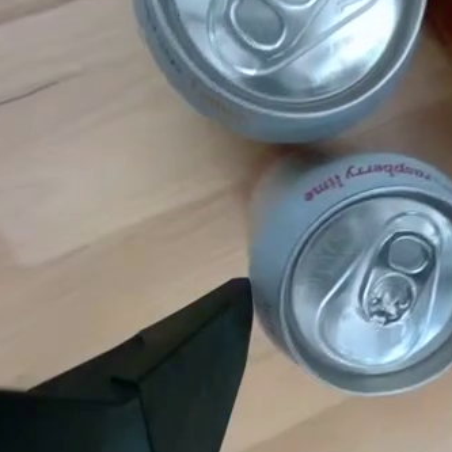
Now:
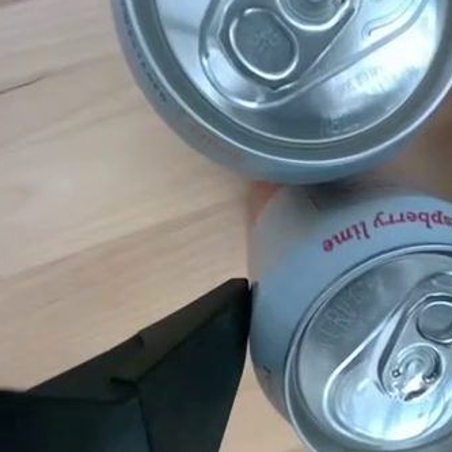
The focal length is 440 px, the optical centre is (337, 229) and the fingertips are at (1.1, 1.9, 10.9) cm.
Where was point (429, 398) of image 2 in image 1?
[405, 322]
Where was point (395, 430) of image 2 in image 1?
[379, 354]
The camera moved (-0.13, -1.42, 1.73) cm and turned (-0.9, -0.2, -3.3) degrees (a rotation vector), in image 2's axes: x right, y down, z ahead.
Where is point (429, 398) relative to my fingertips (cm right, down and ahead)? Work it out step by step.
Match in image 1: (405, 322)
Lens distortion: small
With the camera's turn undone = (405, 322) rotated by (0.9, 0.2, 3.3) degrees = (401, 319)
Parallax in y = 319 - 398 = -79 px
Pixels from centre = 319 - 229 = 90 px
Depth = (focal length * move down - pixels from centre * move ahead) / parallax = (440 * (-1.42) - 90 * 1.73) / (-79) = (-624.8 - 155.7) / (-79) = -780.5 / (-79) = 9.9 cm
Right of the camera = (x - centre x) * depth / focal length = (429 - 337) * 9.9 / 440 = 2.1 cm
Down from the camera = (y - centre y) * depth / focal length = (398 - 229) * 9.9 / 440 = 3.8 cm
Offset = (right, down, depth) - fingertips = (2.1, 3.8, 9.9) - (1.1, 1.9, 10.9) = (1.0, 1.9, -1.0) cm
Between the fingers? maybe
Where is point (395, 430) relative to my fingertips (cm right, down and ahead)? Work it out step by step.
Match in image 1: (379, 354)
Lens distortion: small
With the camera's turn undone = (379, 354) rotated by (0.9, 0.2, 3.3) degrees = (373, 349)
Parallax in y = 349 - 430 = -81 px
Pixels from centre = 349 - 229 = 120 px
Depth = (focal length * move down - pixels from centre * move ahead) / parallax = (440 * (-1.42) - 120 * 1.73) / (-81) = (-624.8 - 207.6) / (-81) = -832.4 / (-81) = 10.3 cm
Right of the camera = (x - centre x) * depth / focal length = (395 - 337) * 10.3 / 440 = 1.4 cm
Down from the camera = (y - centre y) * depth / focal length = (430 - 229) * 10.3 / 440 = 4.7 cm
Offset = (right, down, depth) - fingertips = (1.4, 4.7, 10.3) - (1.1, 1.9, 10.9) = (0.3, 2.8, -0.6) cm
Between the fingers? no
